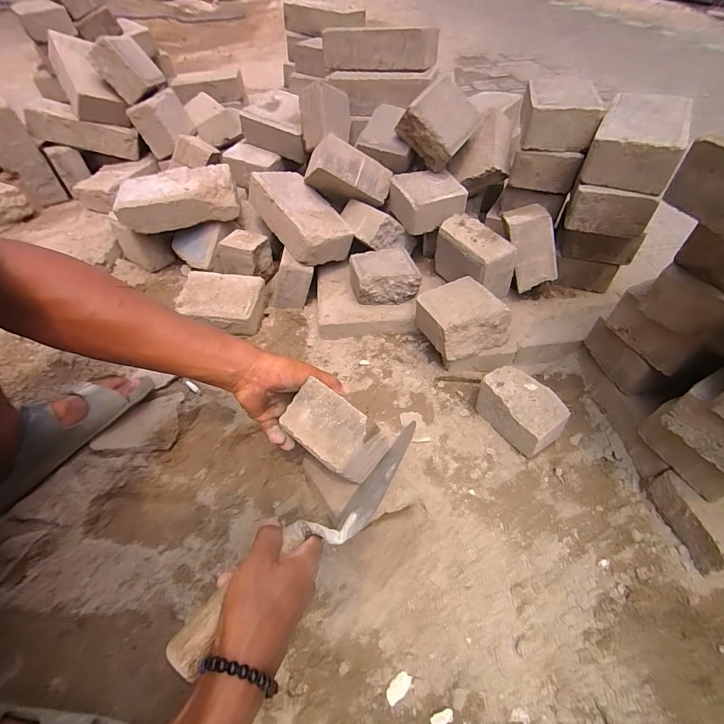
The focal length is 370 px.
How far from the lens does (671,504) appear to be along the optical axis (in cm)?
43.4

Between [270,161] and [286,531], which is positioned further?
[270,161]

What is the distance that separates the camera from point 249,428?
55.0 cm

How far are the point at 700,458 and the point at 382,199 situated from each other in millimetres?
594

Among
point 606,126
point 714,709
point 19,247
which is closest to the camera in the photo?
point 19,247

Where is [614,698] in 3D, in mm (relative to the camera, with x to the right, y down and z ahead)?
(242, 322, 350)

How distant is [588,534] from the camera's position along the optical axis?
44.7 cm

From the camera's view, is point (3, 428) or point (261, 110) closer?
point (3, 428)

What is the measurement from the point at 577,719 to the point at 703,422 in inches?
12.29

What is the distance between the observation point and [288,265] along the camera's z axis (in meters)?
0.64

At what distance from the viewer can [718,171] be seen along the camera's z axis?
30.5 cm

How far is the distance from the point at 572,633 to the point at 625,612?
0.07 metres

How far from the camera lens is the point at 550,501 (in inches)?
18.74

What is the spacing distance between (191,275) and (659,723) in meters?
0.85

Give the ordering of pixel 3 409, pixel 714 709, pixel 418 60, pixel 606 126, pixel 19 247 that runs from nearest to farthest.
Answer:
pixel 19 247 → pixel 714 709 → pixel 3 409 → pixel 606 126 → pixel 418 60

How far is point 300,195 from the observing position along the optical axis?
67.9 centimetres

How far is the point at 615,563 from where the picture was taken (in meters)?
0.43

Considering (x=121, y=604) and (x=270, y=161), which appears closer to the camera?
(x=121, y=604)

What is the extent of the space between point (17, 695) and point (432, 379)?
1.948 ft

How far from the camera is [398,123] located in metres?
0.62

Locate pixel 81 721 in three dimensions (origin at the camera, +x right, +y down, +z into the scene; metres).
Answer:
(-0.251, 0.322, 0.327)

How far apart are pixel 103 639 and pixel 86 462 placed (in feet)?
0.70

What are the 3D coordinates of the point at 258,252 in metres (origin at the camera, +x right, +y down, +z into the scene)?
(-0.199, -0.209, 0.698)
